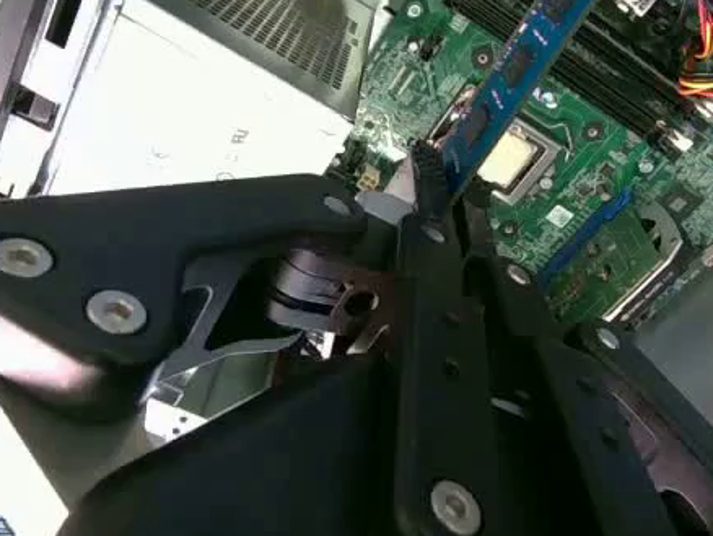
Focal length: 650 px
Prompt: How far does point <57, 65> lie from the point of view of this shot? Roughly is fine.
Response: 19 cm

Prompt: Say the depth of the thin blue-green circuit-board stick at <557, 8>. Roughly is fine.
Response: 14 cm

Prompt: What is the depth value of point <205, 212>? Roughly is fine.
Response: 10 cm

